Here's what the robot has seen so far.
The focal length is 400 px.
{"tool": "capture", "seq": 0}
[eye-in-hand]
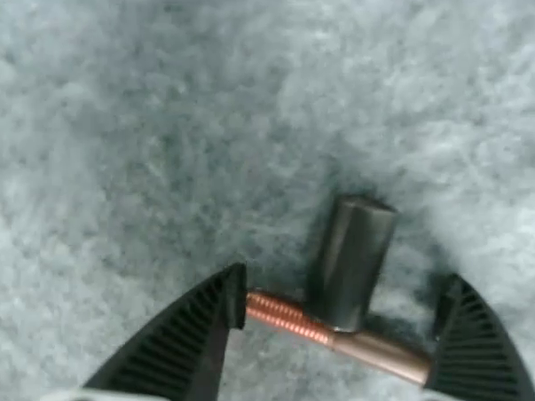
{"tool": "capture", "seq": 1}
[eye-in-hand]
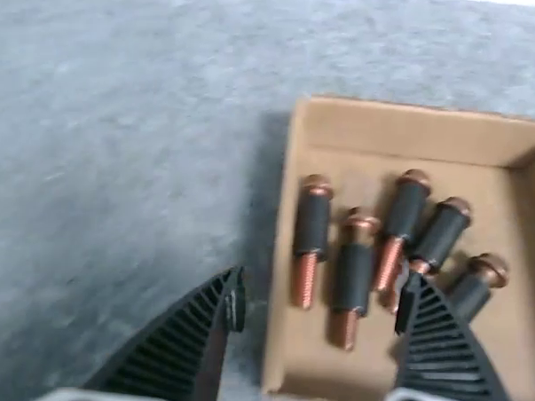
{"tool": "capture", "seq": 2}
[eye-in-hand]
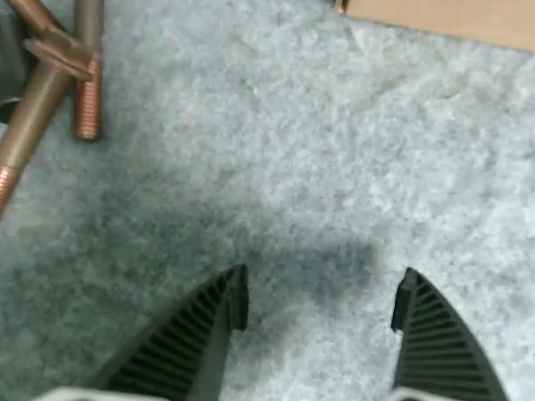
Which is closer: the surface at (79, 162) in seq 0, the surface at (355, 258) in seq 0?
The surface at (355, 258) in seq 0.
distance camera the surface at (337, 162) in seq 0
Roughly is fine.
4 in.
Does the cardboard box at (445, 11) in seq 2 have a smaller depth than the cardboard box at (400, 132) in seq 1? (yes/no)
Yes.
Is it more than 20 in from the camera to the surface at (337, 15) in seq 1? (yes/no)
No.
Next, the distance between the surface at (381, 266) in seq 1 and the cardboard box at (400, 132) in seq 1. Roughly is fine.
3 in.
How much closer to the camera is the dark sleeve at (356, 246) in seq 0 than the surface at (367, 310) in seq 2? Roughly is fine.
1 in.
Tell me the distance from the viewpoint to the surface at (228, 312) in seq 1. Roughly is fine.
4 in.
